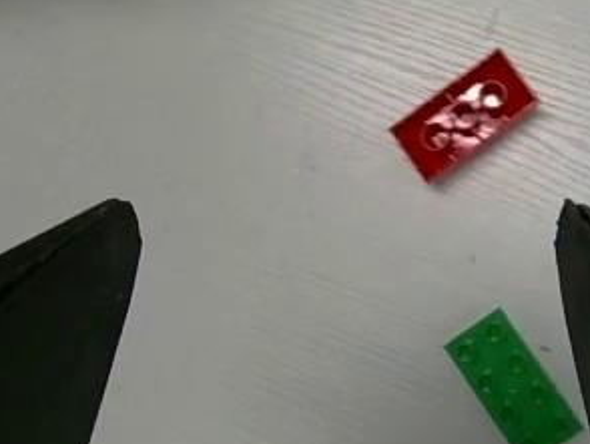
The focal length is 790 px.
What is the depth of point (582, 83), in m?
0.372
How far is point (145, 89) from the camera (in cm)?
41.7
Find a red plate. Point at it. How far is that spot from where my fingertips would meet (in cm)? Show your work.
Where the fingertips would meet: pixel (346, 220), depth ≈ 14.9 cm
Red plate: pixel (460, 119), depth ≈ 36.3 cm
Forward = object depth − fingertip depth = 36.3 − 14.9 = 21.4 cm
Right of the fingertips ≈ 4.3 cm
Down from the fingertips ≈ -2.3 cm
Distance = √(forward² + right² + down²) = √(21.4² + 4.3² + (-2.3)²) = 21.9 cm
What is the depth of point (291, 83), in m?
0.401
